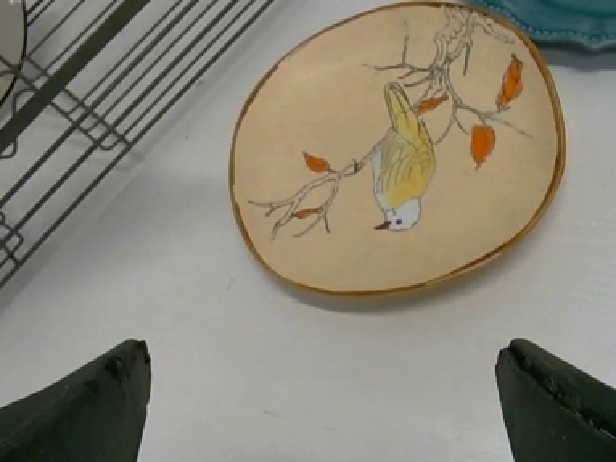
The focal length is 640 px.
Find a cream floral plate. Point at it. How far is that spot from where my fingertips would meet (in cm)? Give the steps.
Where the fingertips would meet: at (322, 355), depth ~ 14.9 cm
Cream floral plate: at (396, 147), depth ~ 37.4 cm
Forward = object depth - fingertip depth = 37.4 - 14.9 = 22.5 cm
Right of the fingertips ~ 4.1 cm
Down from the fingertips ~ -8.7 cm
Distance = sqrt(forward**2 + right**2 + down**2) = sqrt(22.5**2 + 4.1**2 + (-8.7)**2) = 24.5 cm
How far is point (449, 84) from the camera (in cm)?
38.2
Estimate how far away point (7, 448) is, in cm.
8.4
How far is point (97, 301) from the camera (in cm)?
41.2
